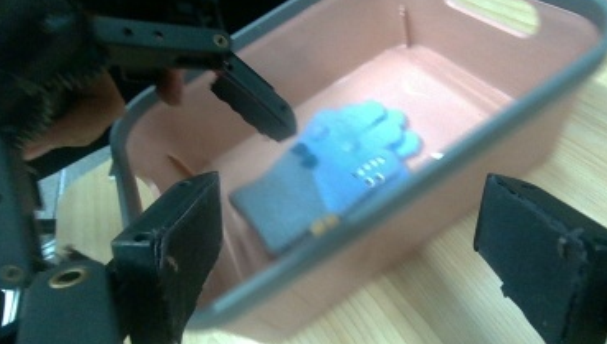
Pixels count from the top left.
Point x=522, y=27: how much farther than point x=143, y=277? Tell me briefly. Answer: 15.4 centimetres.
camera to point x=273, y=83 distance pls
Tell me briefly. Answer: Somewhere near 31.0 centimetres.
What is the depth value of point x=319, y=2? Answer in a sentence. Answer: The depth is 28.6 centimetres.
